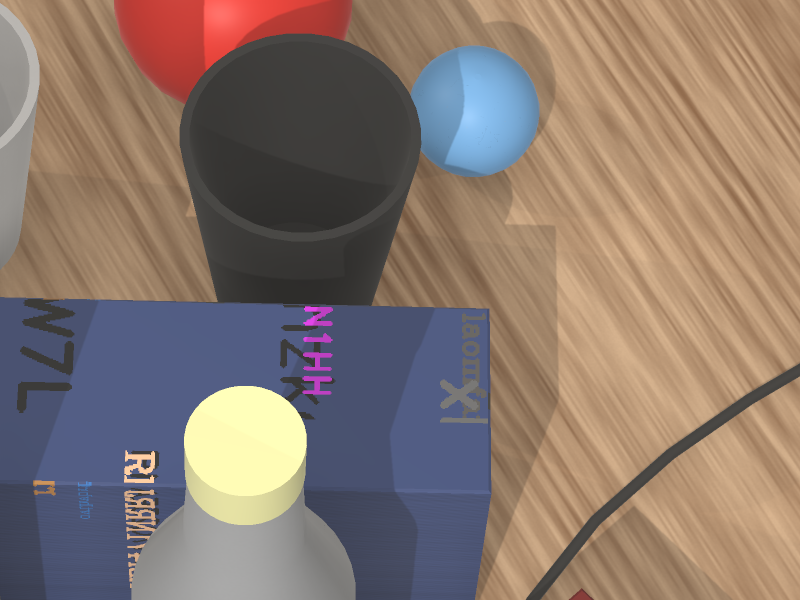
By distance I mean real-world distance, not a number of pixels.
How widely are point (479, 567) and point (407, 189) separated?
11.5 centimetres

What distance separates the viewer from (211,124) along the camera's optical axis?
1.094 meters

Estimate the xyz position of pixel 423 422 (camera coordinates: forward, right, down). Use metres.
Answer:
(1.033, 0.007, 0.035)

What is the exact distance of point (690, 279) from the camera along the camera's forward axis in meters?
1.165

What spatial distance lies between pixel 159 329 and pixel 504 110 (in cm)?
16.2

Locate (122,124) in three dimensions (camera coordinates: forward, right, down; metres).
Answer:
(1.183, -0.092, -0.058)

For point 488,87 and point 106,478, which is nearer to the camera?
point 106,478

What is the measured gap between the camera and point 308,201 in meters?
1.154

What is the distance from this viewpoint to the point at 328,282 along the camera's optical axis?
1.088 m

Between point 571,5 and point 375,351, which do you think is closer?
point 375,351

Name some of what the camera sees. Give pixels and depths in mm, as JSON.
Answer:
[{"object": "cup", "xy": [299, 169], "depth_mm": 1140}]

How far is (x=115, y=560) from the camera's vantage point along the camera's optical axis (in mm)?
1066

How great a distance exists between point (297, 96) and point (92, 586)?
16.4 centimetres

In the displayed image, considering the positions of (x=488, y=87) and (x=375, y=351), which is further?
(x=488, y=87)

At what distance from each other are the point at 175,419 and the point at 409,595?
0.345ft

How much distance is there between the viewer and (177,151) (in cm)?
117.9

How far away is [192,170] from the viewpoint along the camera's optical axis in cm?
106.4

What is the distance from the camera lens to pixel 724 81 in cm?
120.1
